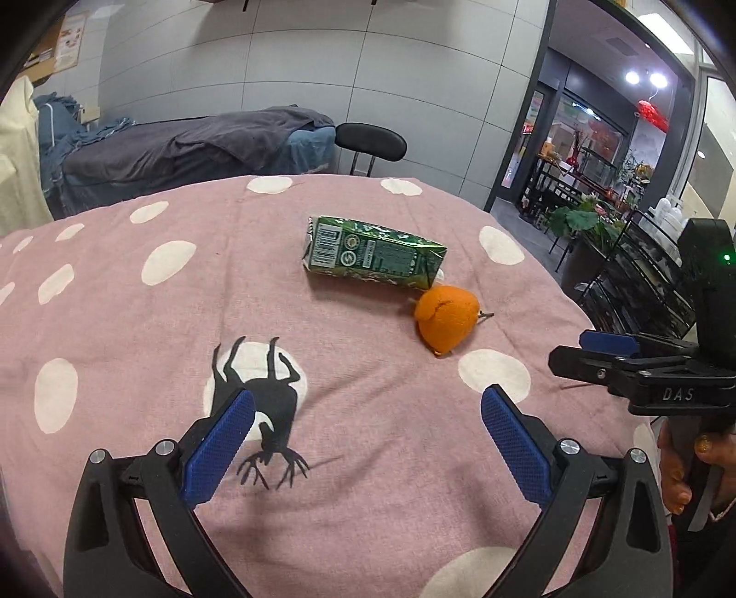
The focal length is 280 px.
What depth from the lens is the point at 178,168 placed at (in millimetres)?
620

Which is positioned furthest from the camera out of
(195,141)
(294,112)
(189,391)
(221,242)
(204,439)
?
(294,112)

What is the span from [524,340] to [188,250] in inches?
14.51

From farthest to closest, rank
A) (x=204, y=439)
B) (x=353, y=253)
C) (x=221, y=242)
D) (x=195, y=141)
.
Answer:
(x=195, y=141), (x=221, y=242), (x=353, y=253), (x=204, y=439)

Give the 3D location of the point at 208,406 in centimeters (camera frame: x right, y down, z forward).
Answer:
(-9.9, 6.0, 14.5)

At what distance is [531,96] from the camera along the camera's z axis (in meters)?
0.82

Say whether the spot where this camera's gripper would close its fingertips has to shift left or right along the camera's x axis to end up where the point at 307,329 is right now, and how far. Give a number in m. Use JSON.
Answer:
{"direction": "left", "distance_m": 0.046}

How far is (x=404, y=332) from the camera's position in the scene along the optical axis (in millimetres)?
257

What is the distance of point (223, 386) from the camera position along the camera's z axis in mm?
155

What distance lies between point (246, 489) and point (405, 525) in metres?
0.08

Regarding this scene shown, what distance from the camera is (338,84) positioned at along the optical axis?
98.7 centimetres

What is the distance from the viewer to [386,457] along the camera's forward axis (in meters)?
0.14

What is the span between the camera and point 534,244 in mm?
2822

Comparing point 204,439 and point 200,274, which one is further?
point 200,274

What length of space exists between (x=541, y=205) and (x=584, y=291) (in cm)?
302.8

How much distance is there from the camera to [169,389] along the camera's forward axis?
0.15 metres

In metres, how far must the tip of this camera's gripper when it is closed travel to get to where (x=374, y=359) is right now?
0.08

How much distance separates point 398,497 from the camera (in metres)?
0.13

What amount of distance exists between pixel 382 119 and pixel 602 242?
1.89 m

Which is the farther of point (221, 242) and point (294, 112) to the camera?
point (294, 112)

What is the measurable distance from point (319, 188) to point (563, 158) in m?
4.71

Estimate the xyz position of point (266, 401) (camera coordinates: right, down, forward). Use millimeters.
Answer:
(-60, 53, 150)

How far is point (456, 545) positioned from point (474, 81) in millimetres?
1394

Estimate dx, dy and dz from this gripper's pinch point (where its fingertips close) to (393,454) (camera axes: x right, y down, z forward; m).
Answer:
(0.014, 0.049, 0.017)

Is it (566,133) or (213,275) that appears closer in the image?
(213,275)

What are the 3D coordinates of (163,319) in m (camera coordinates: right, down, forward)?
(-0.174, 0.009, 0.191)

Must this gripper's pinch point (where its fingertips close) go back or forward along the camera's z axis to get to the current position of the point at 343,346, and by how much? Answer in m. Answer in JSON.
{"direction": "forward", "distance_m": 0.076}
